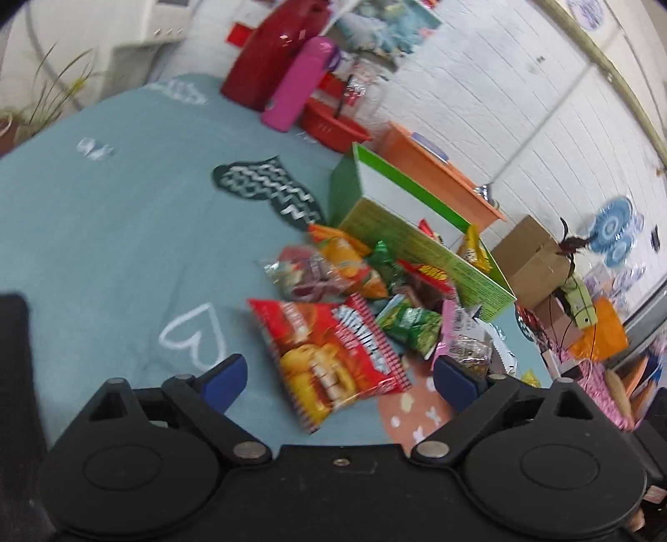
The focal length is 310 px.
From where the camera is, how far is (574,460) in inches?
1.75

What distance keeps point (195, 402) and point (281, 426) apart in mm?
101

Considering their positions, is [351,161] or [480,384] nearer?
[480,384]

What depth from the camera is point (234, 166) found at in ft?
1.04

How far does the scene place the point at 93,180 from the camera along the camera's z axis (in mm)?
183

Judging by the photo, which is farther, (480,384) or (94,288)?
(94,288)

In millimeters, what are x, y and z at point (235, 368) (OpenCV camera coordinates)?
(-43, 33, 116)

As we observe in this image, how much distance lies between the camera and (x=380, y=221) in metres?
0.30

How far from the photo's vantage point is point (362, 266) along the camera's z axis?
0.863ft

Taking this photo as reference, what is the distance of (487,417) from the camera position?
6.7 cm

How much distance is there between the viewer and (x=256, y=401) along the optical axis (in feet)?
0.54

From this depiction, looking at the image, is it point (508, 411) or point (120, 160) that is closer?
point (508, 411)

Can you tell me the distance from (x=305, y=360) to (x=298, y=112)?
46.8cm

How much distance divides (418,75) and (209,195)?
611 mm

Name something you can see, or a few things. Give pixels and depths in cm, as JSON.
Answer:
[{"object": "green box", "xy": [421, 246], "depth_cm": 31.9}, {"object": "teal tablecloth", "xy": [104, 209], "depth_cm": 17.7}, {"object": "red snack bag", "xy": [329, 359], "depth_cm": 18.3}]

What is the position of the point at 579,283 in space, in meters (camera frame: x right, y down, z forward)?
(0.878, -0.009, 0.900)

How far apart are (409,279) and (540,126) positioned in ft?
2.50

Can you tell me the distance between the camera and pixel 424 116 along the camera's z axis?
2.196ft
